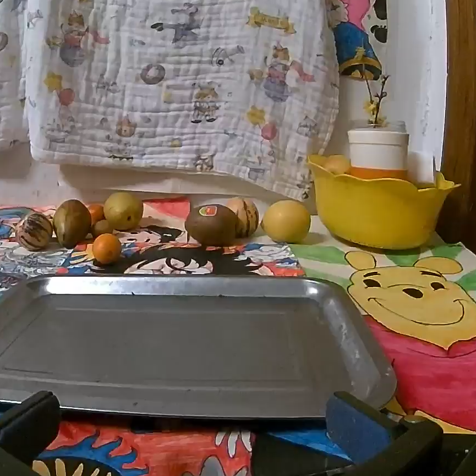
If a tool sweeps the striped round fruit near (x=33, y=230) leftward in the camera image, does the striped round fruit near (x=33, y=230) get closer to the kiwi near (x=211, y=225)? No
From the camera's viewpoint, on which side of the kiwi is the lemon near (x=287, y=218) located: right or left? Right
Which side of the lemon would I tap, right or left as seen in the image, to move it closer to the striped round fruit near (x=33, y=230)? Right
